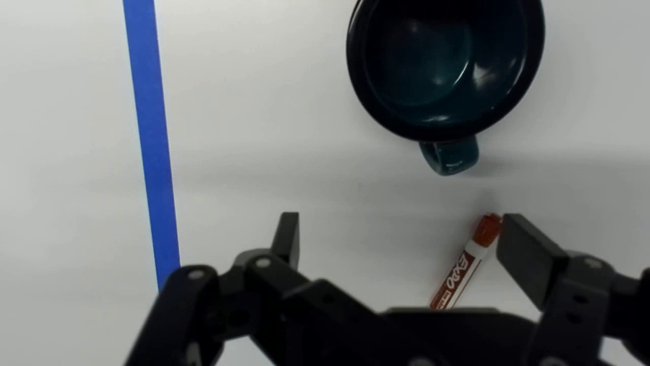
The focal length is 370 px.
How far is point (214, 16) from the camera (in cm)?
27.5
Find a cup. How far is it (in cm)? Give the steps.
Pixel: (441, 121)
Edge pixels: (353, 87), (528, 87)
Span in the image = 528 - 353 = 175 px
Physical span ≈ 9.9 cm
Distance = focal length × physical span / span in the image = 370 × 9.9 / 175 = 20.9 cm
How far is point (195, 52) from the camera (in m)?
0.284
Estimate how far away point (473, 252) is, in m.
0.321
